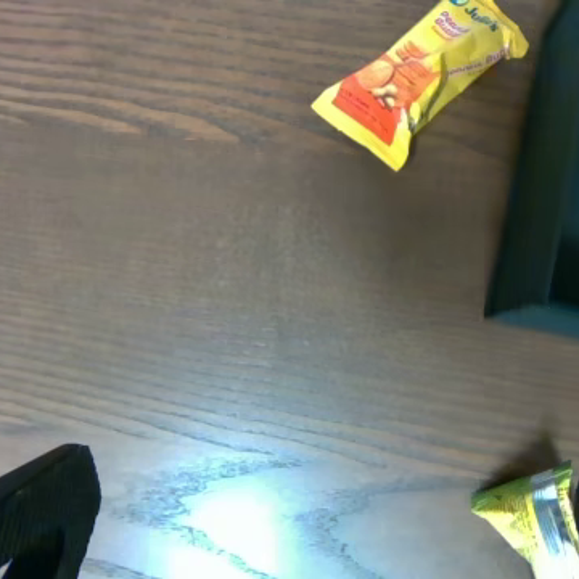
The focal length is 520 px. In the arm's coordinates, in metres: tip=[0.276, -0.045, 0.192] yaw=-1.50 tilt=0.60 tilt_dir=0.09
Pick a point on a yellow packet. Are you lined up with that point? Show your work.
Yellow packet: pixel (385, 102)
Going straight down, the gripper lands at: (336, 402)
Gap right in the image: about 0.026 m
Gap up in the image: about 0.165 m
Image right, in the arm's axes = (cos(yaw), sin(yaw)) = (cos(-1.50), sin(-1.50)) = (0.071, -0.997)
Image up, in the arm's axes = (-sin(yaw), cos(yaw)) = (0.997, 0.071)
Move = gap right * image right + gap up * image up = 0.026 * (0.071, -0.997) + 0.165 * (0.997, 0.071) = (0.166, -0.014) m
New position = tip + move = (0.276, -0.045) + (0.166, -0.014) = (0.442, -0.059) m
Length of the move = sqrt(0.166^2 + (-0.014)^2) = 0.167 m
Lined up (within 0.02 m)? 0.167 >= 0.02, so no
